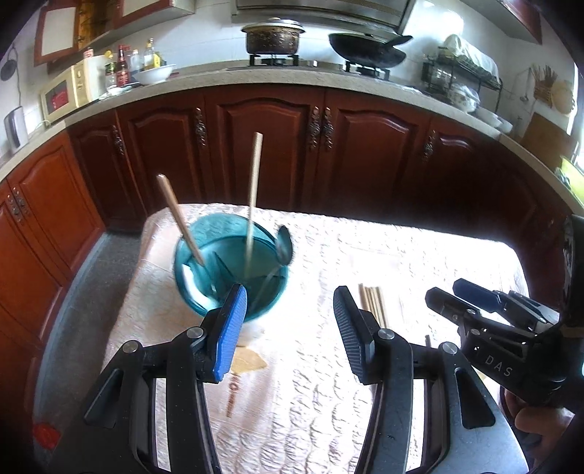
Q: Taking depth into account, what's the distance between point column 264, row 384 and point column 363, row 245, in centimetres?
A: My estimate is 27.2 centimetres.
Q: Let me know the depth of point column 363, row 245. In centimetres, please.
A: I'd say 37.8 centimetres.
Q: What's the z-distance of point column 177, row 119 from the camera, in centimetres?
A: Roughly 66.1 centimetres.
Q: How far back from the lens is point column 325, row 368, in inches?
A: Point column 325, row 368 sits about 10.3 inches away.
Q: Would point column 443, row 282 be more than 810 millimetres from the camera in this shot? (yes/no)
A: no
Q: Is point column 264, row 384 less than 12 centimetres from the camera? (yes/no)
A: no
